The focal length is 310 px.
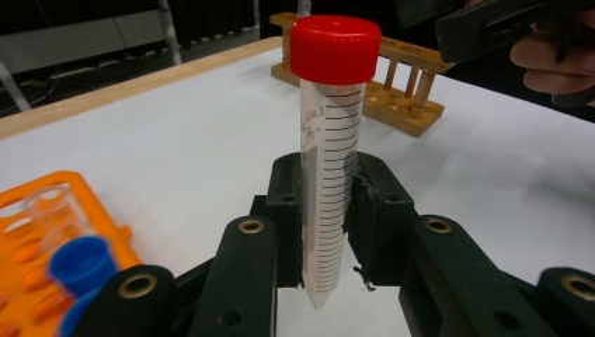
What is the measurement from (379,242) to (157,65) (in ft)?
7.256

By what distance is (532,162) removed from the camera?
0.322m

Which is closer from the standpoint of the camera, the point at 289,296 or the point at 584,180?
the point at 289,296

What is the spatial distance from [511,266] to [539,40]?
16.1 centimetres

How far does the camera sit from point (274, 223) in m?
0.071

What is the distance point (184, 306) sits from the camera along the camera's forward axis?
6.4cm

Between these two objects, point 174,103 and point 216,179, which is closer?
point 216,179

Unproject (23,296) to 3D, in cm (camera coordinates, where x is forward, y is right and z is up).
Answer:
(14.9, -13.5, -6.3)

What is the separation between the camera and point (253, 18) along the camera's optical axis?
2542 mm

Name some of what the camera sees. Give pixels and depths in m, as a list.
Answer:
- red cap (336, 52): 0.060 m

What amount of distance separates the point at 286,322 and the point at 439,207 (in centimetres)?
16.6

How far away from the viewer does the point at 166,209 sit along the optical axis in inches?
10.12

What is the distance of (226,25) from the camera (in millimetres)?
2387

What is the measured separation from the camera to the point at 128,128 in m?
0.347

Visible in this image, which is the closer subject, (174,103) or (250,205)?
(250,205)

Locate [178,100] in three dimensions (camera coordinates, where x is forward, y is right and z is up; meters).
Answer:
(0.399, -0.156, 0.091)

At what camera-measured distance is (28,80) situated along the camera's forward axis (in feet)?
5.480

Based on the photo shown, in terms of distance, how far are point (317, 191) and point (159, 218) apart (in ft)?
0.679
